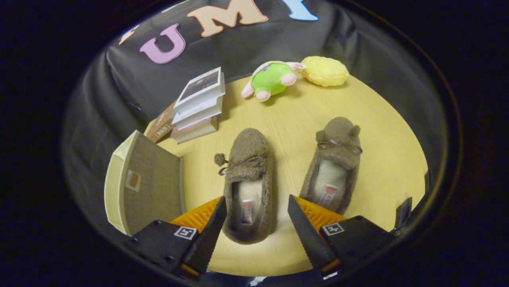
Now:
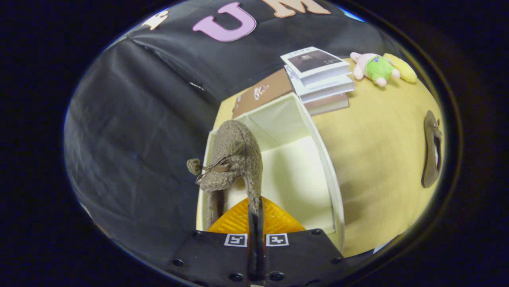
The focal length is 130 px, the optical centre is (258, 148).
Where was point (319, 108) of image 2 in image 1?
[187, 135]
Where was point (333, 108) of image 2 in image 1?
[200, 133]
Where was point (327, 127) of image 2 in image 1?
[192, 152]
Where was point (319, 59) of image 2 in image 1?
[205, 83]
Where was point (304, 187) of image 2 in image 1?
hidden
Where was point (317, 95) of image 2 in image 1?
[188, 122]
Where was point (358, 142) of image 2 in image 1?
[208, 166]
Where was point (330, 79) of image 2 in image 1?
[200, 104]
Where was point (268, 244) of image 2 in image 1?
on the gripper
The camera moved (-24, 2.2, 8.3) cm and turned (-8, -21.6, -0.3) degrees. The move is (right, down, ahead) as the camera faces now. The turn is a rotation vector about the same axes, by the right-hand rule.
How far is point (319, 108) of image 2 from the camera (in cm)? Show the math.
Match in image 1: (187, 135)
Lens distortion: too large to triangulate
Estimated depth ≈ 32.0 cm
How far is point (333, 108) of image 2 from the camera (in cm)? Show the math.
Match in image 1: (200, 133)
Lens distortion: too large to triangulate
Estimated depth ≈ 30.8 cm
